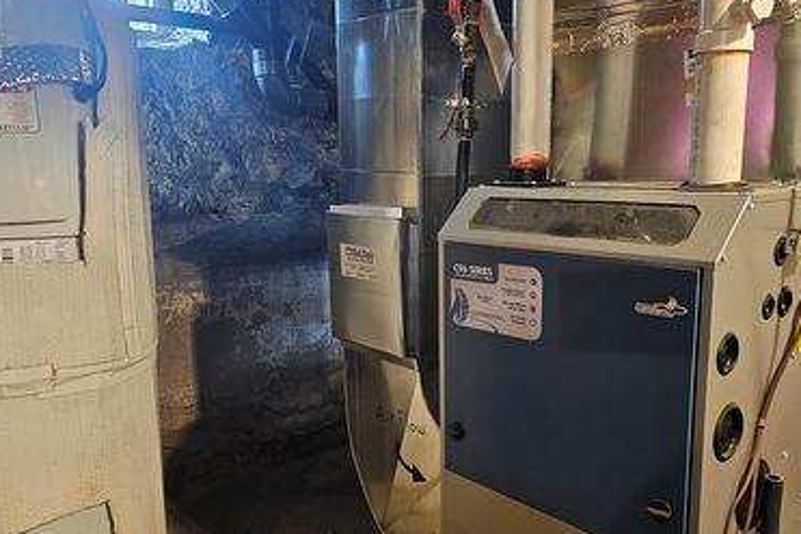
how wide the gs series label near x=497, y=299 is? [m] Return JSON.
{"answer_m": 0.14}

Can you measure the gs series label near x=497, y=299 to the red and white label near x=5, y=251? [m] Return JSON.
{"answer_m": 0.83}

